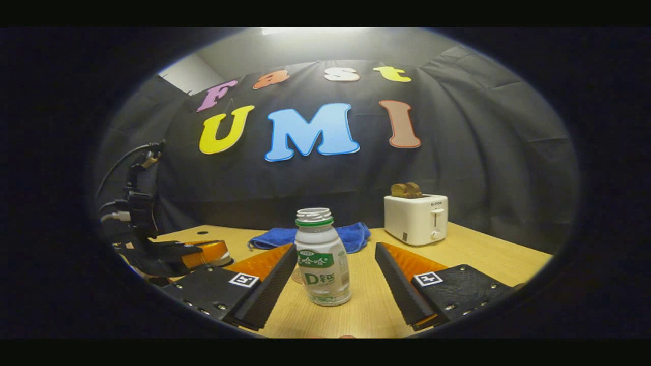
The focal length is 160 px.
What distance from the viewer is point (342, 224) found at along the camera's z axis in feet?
1.91

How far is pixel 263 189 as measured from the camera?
1.943ft

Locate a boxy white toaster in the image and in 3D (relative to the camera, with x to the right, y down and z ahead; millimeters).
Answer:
(416, 218), at (227, 67, 332)

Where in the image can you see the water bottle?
[322, 257]

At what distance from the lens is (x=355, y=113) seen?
50.2 cm

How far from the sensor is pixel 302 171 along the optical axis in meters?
0.56

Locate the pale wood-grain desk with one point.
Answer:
(473,254)

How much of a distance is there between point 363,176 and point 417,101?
1.667ft

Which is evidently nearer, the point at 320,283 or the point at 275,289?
the point at 275,289

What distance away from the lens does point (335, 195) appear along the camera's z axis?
1.857 feet

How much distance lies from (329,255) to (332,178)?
0.43m

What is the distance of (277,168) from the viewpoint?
1.866 ft

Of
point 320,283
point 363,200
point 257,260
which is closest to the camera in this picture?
point 257,260

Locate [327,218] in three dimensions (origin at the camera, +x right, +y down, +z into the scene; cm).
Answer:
(0.2, 2.7, 15.7)

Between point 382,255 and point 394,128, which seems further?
point 394,128

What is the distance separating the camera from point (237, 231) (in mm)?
602

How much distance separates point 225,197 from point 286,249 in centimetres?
66.8

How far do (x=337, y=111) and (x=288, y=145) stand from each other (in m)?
0.24

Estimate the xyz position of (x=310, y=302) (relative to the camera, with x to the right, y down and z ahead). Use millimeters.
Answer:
(-24, 189, 178)

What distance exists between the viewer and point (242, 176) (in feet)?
1.96
